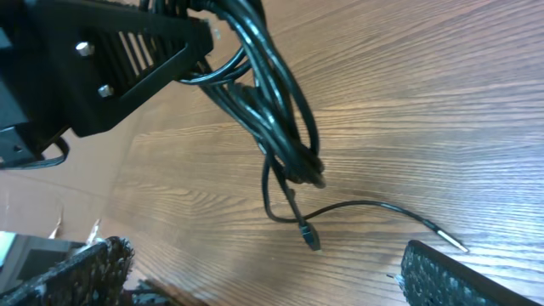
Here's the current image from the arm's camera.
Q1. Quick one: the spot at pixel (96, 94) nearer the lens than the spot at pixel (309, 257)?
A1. yes

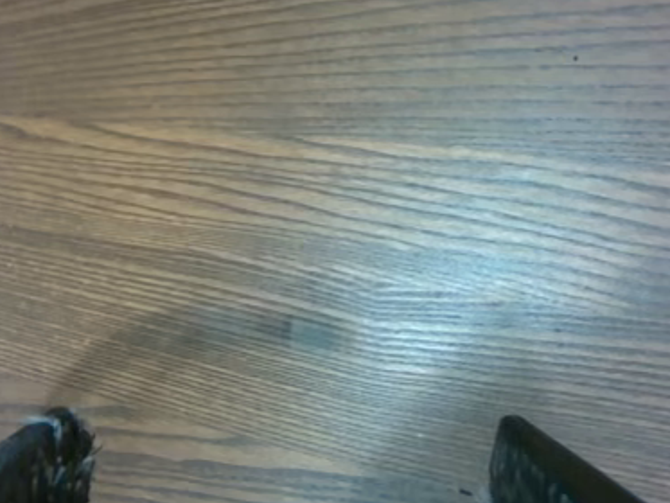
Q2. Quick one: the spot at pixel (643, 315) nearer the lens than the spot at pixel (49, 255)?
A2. yes

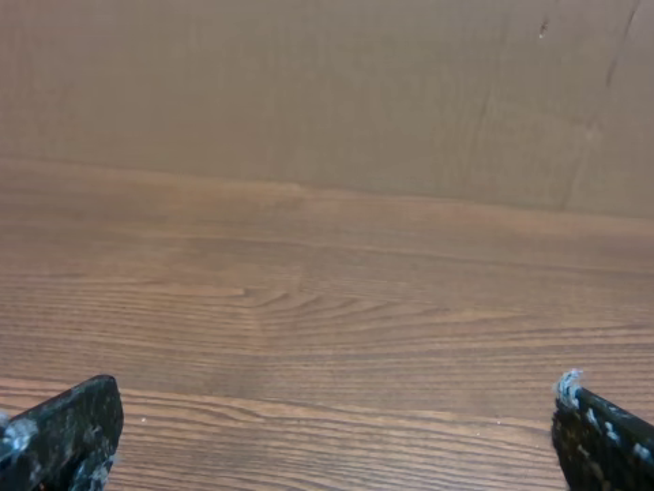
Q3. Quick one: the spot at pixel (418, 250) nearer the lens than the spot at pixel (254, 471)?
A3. no

